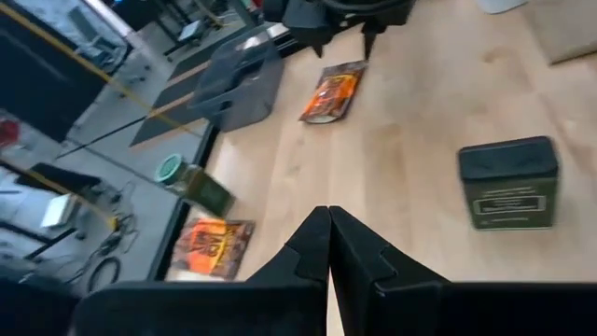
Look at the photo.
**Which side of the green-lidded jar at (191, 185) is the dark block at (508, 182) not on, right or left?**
Left.

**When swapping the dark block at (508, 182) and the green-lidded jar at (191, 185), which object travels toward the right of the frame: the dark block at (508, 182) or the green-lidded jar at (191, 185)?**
The green-lidded jar.

